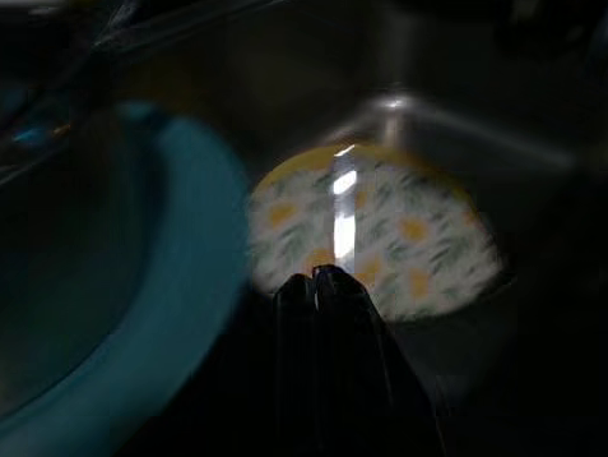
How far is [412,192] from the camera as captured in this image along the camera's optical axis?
399 mm

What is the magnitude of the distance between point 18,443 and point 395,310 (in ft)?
0.882

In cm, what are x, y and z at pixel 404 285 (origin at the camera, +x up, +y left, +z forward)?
(-3.9, -7.0, 36.4)

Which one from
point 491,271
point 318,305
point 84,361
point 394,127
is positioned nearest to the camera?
point 318,305

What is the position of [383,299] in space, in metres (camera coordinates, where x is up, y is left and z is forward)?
(-0.049, -0.054, 0.361)

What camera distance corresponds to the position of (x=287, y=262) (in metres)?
0.381

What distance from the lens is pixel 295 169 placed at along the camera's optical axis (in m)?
0.432

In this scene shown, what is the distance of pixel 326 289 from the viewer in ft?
0.316

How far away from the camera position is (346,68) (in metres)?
0.536

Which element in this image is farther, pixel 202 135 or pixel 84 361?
pixel 202 135

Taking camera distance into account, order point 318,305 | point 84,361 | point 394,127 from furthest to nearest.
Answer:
point 394,127, point 84,361, point 318,305

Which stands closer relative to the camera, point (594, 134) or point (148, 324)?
point (148, 324)

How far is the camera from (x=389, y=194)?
0.401 meters

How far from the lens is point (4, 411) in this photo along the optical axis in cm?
12.6

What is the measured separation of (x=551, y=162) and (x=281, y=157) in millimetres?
250

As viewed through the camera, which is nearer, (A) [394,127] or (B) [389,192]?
(B) [389,192]

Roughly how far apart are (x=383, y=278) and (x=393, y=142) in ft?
0.688

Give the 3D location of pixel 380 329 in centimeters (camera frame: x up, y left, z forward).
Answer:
(-1.6, -1.2, 8.3)

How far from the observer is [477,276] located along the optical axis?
35.7 centimetres

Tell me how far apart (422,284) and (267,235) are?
120 mm

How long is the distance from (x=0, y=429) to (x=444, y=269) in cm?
29.8

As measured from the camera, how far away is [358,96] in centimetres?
56.3

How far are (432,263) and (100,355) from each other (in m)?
0.272
